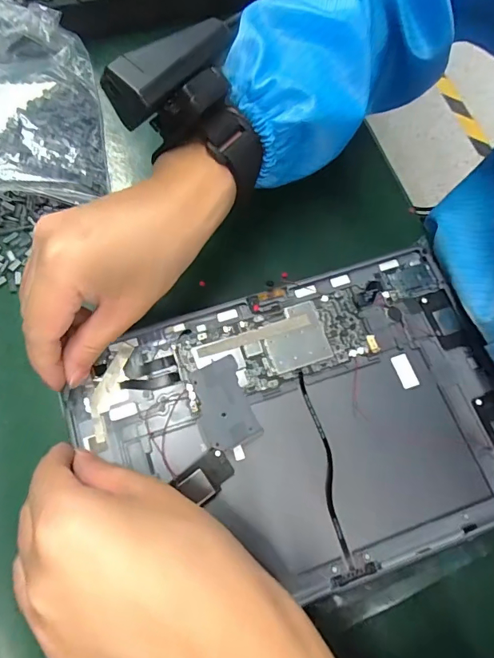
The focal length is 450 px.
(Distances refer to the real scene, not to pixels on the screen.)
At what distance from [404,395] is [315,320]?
7.0cm

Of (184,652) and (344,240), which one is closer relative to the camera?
(184,652)

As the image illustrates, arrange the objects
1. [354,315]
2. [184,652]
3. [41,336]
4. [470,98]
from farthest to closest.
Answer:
[470,98]
[354,315]
[41,336]
[184,652]

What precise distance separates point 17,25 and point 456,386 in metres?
0.402

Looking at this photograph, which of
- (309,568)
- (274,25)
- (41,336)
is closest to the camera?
(41,336)

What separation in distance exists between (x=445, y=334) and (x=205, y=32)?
232 mm

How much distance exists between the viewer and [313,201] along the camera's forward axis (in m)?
0.352

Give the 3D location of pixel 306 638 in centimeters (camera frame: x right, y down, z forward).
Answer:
(2.0, 10.9, 17.6)

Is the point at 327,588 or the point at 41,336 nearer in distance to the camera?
the point at 41,336

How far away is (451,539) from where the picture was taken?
0.881 ft

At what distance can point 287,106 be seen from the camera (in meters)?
0.231

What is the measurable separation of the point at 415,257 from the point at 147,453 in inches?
8.57

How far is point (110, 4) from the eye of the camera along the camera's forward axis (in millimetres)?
344

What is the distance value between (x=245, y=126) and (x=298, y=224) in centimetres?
13.3

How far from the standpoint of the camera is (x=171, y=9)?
0.361 meters

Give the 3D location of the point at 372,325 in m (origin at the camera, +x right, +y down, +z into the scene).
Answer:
(0.080, -0.004, 0.300)

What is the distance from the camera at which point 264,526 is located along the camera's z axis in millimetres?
267

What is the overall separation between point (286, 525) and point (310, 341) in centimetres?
10.6

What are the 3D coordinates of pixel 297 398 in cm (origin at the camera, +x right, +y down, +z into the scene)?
(3.0, 4.1, 28.3)

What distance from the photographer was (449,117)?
1.266 m

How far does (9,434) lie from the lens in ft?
0.915

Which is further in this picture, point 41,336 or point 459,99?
point 459,99

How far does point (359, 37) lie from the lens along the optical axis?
0.243m
